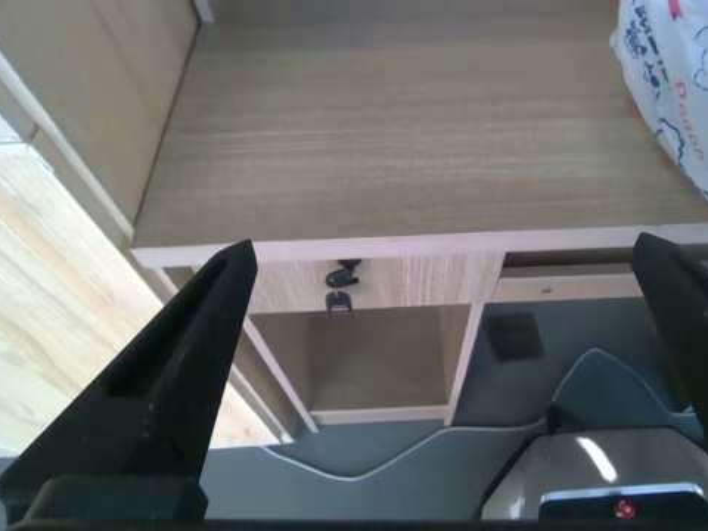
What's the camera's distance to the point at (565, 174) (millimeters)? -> 423
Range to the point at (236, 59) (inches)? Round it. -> 22
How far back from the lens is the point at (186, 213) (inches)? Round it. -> 17
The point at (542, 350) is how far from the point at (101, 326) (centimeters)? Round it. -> 87
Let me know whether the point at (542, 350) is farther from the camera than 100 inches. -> No.
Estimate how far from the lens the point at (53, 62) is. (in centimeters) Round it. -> 34
